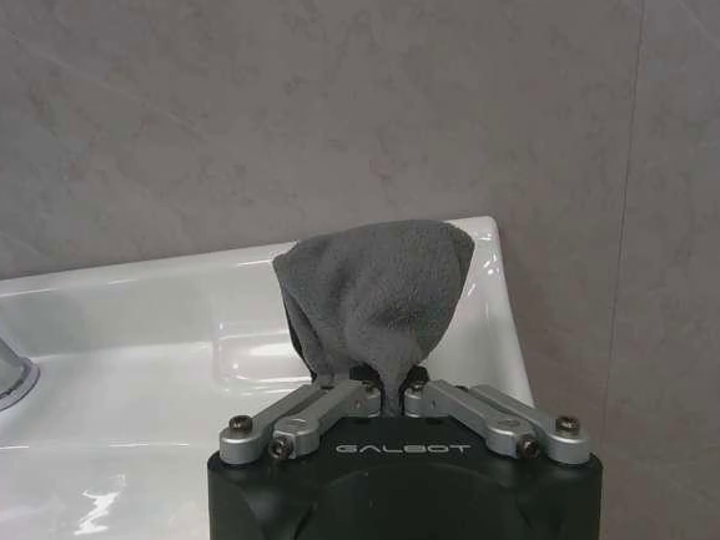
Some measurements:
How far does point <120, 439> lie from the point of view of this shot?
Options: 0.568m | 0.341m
0.341m

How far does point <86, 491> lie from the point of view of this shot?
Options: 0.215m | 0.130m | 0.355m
0.355m

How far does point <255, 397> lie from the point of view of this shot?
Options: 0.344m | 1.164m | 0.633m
0.344m

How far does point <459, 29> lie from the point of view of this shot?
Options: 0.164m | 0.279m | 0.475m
0.279m

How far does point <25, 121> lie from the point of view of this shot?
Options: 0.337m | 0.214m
0.337m

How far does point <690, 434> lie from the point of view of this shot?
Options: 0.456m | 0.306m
0.456m

